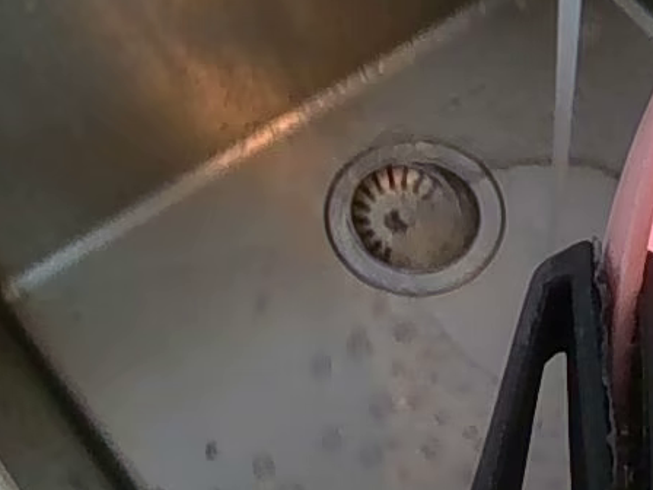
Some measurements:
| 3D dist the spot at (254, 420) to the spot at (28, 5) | 244 millimeters |
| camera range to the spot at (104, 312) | 596 millimeters |
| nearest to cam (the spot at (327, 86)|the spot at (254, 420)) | the spot at (254, 420) |
